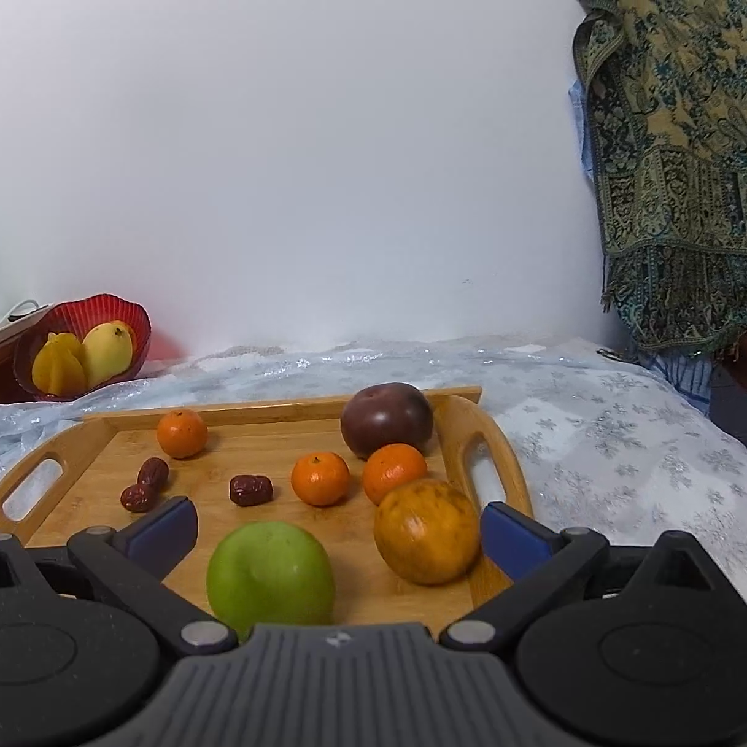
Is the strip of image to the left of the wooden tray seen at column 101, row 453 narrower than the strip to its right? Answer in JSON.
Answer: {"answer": "yes"}
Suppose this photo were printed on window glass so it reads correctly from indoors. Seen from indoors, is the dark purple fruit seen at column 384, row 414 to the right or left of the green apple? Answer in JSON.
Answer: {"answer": "right"}
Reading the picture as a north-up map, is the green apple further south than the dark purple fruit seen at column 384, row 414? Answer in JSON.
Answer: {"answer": "yes"}
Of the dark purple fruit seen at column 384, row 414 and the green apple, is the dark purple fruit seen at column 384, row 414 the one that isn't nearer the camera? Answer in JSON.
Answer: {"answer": "yes"}
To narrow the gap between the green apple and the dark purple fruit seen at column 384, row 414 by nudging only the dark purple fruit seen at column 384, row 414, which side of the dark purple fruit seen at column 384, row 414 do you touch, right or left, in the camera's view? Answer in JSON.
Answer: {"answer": "right"}
